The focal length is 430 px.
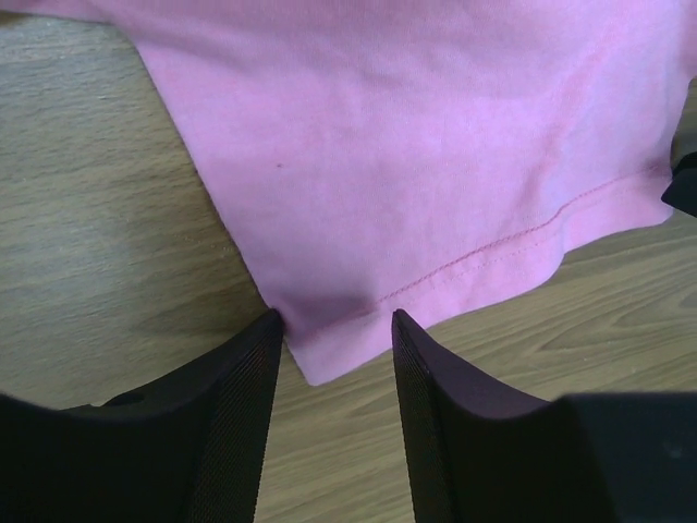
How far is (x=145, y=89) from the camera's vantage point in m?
0.110

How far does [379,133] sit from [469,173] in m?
0.039

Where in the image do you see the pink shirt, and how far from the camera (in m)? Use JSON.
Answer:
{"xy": [414, 131], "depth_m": 0.138}

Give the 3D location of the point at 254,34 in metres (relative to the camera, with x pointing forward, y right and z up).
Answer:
(0.112, -0.026, 0.062)

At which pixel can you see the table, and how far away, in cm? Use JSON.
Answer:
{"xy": [88, 218], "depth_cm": 11.9}

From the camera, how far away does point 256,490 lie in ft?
0.407

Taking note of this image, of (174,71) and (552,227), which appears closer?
(174,71)

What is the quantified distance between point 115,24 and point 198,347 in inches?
3.87

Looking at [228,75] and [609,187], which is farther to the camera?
[609,187]

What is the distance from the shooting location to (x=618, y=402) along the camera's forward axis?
0.033m

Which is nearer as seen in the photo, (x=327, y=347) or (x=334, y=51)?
(x=334, y=51)

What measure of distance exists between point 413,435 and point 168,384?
6.8cm

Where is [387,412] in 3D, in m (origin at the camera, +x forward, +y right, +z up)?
(0.194, 0.016, -0.066)

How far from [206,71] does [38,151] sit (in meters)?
0.048

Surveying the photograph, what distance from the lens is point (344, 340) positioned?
0.166 meters

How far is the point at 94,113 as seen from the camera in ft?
0.357

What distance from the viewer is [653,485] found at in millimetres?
29

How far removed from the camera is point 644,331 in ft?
0.759

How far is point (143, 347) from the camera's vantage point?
142 mm
